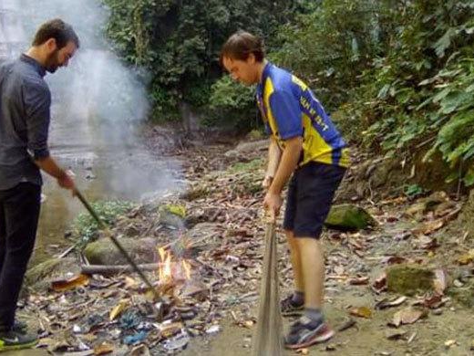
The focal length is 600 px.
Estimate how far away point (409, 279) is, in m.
3.760
